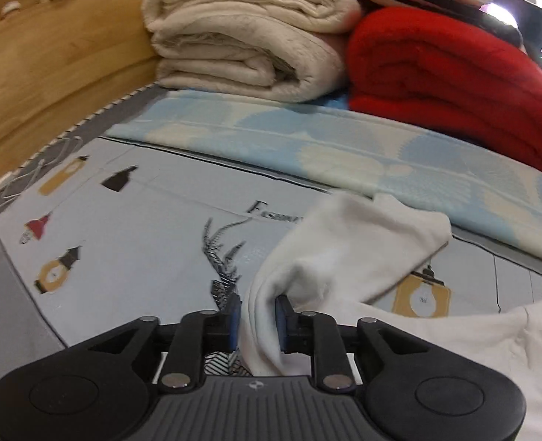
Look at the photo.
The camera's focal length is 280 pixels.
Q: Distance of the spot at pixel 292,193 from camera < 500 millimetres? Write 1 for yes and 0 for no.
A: 1
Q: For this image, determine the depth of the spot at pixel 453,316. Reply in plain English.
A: The distance between the camera and the spot at pixel 453,316 comes out to 178 millimetres.
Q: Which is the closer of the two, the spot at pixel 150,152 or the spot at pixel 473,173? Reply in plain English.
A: Checking the spot at pixel 150,152 against the spot at pixel 473,173, the one with less depth is the spot at pixel 473,173.
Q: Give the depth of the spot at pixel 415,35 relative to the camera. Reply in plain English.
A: The distance from the camera to the spot at pixel 415,35 is 358 millimetres.
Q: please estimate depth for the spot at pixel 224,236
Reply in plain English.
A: Along the camera's viewing axis, the spot at pixel 224,236 is 251 millimetres out.
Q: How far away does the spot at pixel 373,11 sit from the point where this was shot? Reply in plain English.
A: In this image, the depth of the spot at pixel 373,11 is roughly 385 millimetres.
